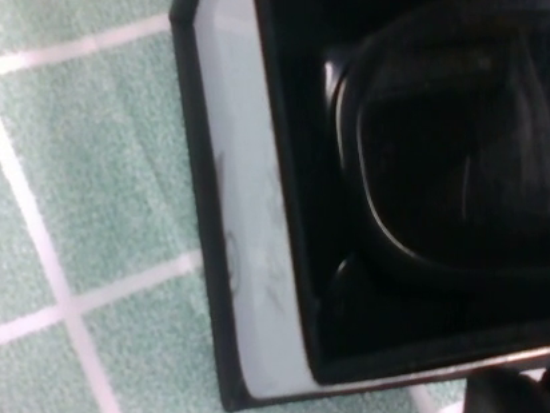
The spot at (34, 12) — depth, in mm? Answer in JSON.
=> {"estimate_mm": 148}
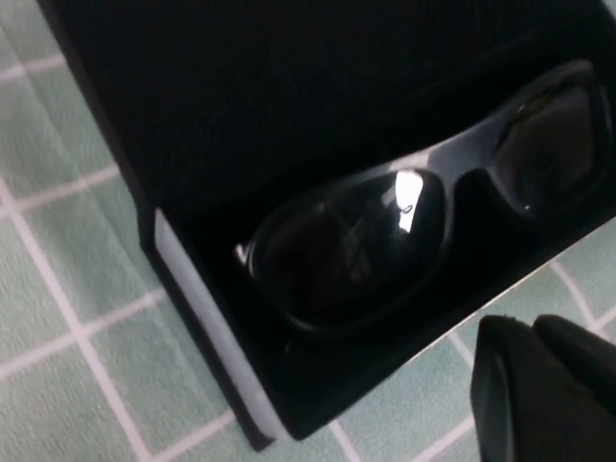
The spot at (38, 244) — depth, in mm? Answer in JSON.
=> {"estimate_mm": 179}
